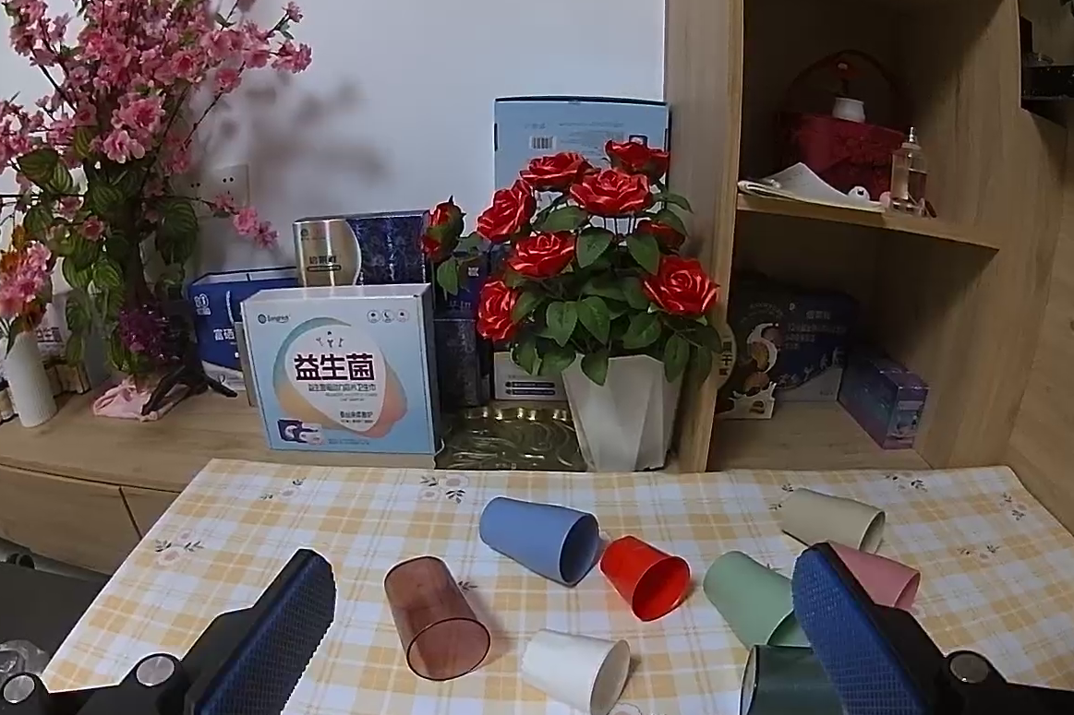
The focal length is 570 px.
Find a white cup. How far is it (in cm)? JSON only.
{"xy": [575, 671], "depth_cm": 36.8}
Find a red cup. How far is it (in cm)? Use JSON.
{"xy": [643, 577], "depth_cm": 50.7}
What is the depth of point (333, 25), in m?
0.798
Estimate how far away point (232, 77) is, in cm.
70.2
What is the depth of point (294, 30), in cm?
79.6
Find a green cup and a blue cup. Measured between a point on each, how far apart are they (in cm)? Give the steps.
Green cup: pixel (749, 595), depth ≈ 43.5 cm
Blue cup: pixel (537, 537), depth ≈ 51.0 cm
Gap across the image ≈ 18.2 cm
Depth gap = 51.0 - 43.5 = 7.5 cm
Distance = √(gap across the image² + depth gap²) = √(18.2² + 7.5²) = 19.7 cm
